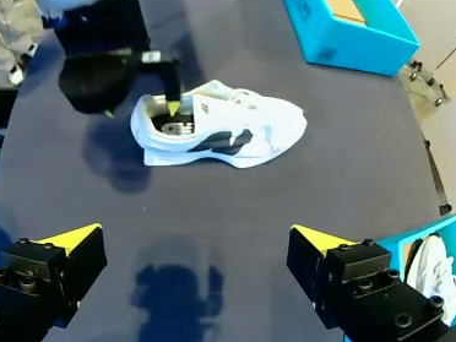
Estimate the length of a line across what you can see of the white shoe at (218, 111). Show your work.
Physical span ≈ 12.2 cm
Edges: (217, 159), (219, 80)
Span in the image = √((219 - 217)² + (159 - 80)²) = 79 px
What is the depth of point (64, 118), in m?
0.445
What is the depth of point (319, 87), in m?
0.515
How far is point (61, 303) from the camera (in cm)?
6.5
